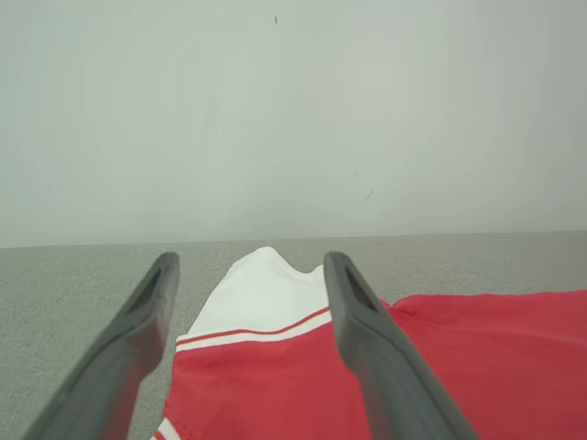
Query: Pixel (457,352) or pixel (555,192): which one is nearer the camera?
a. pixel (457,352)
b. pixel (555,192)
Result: a
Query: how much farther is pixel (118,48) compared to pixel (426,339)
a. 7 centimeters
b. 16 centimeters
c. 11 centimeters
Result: b
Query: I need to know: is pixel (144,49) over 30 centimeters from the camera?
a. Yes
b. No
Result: a
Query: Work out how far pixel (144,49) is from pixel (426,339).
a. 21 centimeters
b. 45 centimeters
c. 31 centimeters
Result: b
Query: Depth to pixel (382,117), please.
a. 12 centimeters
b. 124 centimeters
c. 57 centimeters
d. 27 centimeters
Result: c
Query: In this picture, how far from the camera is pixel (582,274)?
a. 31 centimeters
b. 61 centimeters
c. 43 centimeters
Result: c
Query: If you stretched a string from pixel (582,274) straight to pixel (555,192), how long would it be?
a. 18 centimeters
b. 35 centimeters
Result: b
